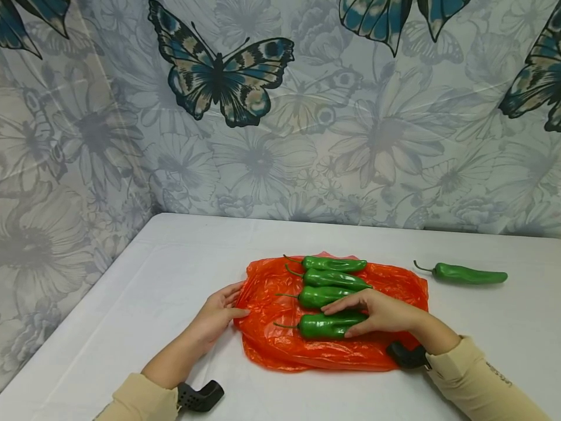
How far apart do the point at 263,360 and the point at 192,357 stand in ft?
0.343

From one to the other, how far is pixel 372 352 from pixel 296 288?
6.63 inches

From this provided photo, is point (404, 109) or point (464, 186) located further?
point (464, 186)

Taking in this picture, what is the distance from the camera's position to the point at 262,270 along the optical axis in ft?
1.707

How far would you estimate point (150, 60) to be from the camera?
482 mm

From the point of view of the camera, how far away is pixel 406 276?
19.51 inches

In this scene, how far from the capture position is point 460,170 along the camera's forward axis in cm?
55.7

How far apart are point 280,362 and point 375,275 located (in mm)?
240

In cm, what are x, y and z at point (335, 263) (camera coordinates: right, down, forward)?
(10.9, 11.5, 53.5)

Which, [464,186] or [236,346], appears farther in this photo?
[464,186]

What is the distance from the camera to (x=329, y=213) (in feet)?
2.269

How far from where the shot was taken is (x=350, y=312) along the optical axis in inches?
17.10

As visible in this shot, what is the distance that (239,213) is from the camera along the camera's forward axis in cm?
70.0

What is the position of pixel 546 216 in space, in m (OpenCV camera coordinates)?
(0.618, 0.015, 0.606)

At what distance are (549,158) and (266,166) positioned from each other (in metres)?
0.559

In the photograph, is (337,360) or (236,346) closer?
(337,360)

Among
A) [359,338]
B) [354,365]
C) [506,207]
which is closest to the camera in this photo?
[354,365]

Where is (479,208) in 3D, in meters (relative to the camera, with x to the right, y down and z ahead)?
(0.471, -0.006, 0.626)

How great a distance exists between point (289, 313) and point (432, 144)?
42.6cm

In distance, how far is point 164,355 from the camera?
14.37 inches

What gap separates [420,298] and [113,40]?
71.7 centimetres

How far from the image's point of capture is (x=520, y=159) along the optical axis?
0.530 meters

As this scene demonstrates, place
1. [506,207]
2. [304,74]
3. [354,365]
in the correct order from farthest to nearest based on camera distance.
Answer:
[506,207], [304,74], [354,365]
